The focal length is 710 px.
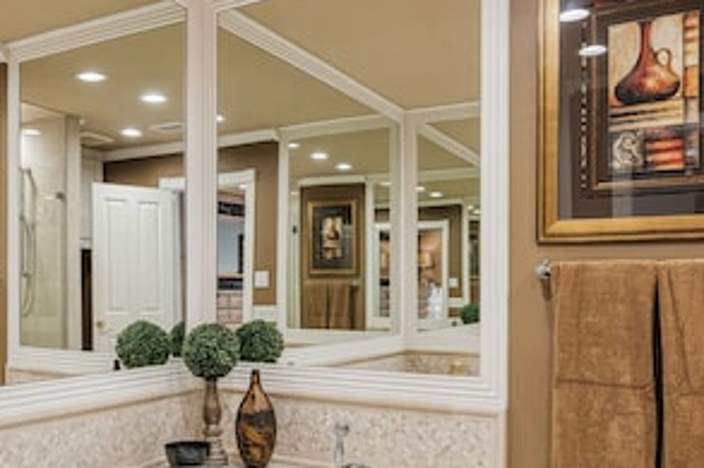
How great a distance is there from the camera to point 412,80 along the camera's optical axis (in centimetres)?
269

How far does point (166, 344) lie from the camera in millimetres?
2587

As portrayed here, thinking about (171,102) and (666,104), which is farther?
(171,102)

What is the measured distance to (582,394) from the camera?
7.16 feet

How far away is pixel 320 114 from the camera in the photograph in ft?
9.70

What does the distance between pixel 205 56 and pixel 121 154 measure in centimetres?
58

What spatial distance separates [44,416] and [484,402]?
139cm

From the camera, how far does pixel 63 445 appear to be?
6.73ft

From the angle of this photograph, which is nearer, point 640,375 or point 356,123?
point 640,375

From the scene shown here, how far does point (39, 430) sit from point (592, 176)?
183 cm

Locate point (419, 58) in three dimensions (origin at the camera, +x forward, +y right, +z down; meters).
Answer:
(2.70, 0.22, -0.63)

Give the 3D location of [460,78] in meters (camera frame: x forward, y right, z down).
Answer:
(2.53, 0.35, -0.52)

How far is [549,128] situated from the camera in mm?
2342

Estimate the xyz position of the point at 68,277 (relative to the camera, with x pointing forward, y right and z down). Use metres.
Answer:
(2.37, -1.00, 0.15)

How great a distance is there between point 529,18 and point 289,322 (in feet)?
4.58

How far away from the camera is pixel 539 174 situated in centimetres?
235

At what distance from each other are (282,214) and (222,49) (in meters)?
0.73

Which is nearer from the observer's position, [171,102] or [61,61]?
[61,61]

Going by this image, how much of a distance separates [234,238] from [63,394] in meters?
1.03

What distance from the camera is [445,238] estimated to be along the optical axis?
2555 mm

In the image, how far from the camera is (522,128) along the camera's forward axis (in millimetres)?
2400
